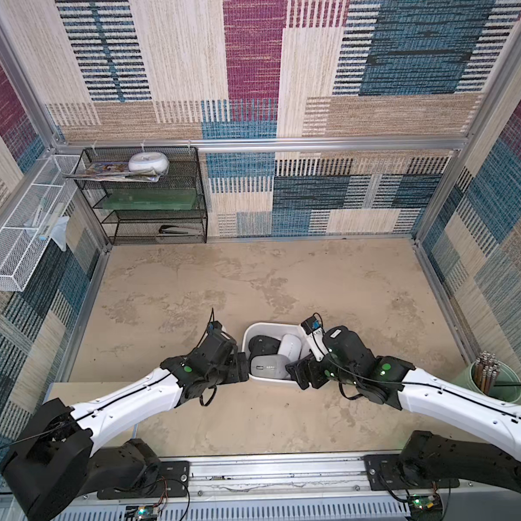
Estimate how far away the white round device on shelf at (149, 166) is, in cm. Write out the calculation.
True size ≈ 10.7 cm
Edges: (129, 166), (169, 166)
Size in the image = 169 - 129 = 40 px
Focal length ≈ 330 px
Depth = focal length · true size / size in the image = 330 · 10.7 / 40 = 88.3 cm
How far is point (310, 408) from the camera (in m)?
0.853
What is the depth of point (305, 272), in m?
1.132
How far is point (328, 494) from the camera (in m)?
0.739
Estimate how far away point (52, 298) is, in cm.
94.9
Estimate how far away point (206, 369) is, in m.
0.649
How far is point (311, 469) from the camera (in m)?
0.769
